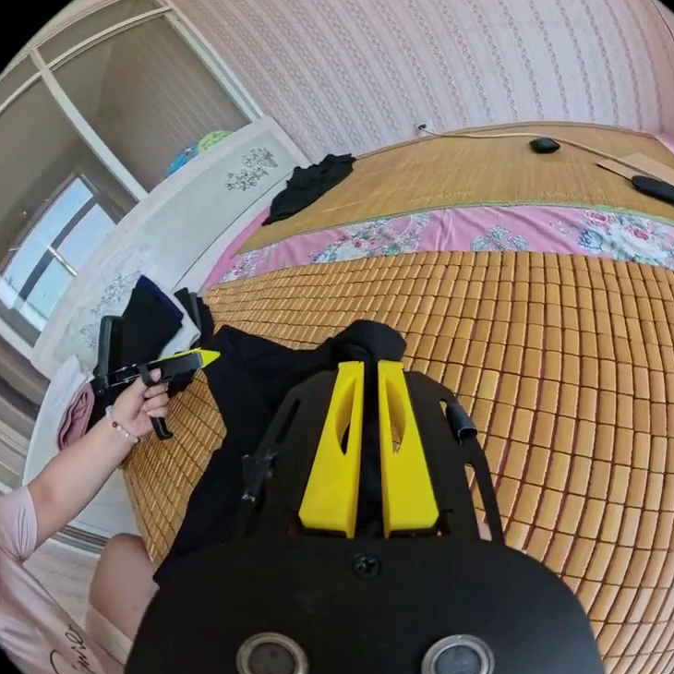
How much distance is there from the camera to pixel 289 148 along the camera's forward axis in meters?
1.998

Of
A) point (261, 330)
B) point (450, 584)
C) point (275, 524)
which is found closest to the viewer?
point (450, 584)

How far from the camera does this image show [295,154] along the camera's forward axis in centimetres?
205.2

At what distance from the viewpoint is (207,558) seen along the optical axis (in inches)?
1.64

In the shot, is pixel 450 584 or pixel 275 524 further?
pixel 275 524

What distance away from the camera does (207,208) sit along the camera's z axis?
165.1 cm

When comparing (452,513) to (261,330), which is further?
(261,330)

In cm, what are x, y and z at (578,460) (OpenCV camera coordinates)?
(27.9, 13.8, 19.2)

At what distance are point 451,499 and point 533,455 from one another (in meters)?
0.282

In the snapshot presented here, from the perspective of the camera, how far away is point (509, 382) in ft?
0.980

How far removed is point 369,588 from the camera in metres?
0.035

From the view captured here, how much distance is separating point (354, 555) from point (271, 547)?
0.018 meters

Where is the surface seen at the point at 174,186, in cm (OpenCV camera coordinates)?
(-114.3, -104.5, 145.9)

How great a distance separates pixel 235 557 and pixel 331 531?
0.025 meters

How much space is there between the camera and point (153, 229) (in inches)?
56.15

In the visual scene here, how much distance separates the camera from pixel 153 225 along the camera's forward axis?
1422 mm

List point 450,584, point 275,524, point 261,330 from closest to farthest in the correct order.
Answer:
1. point 450,584
2. point 275,524
3. point 261,330

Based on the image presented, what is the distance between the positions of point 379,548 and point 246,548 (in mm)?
30

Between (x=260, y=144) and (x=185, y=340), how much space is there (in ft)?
6.407

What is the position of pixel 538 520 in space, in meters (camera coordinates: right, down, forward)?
(0.219, 0.200, 0.181)

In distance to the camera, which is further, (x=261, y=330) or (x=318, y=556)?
(x=261, y=330)

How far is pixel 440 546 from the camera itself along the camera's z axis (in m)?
0.041
